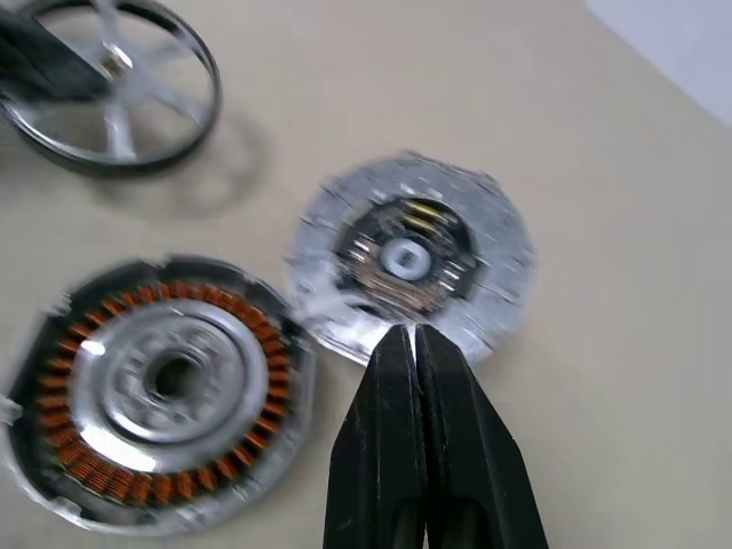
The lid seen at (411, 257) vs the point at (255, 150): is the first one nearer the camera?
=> yes
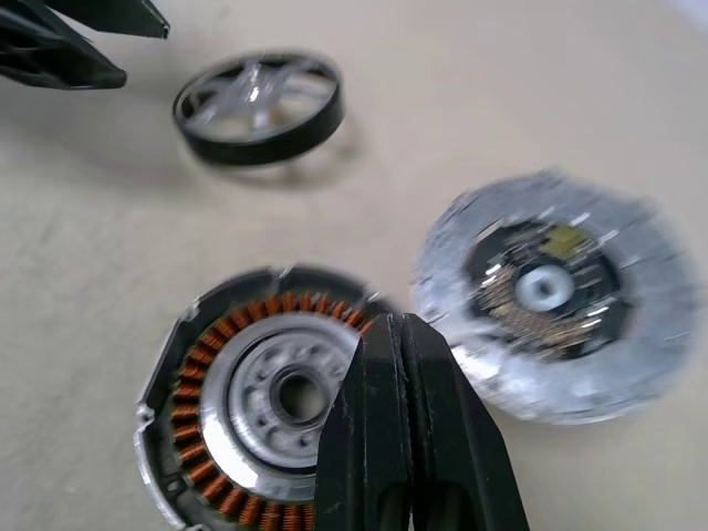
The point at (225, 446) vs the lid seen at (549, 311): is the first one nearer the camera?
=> yes
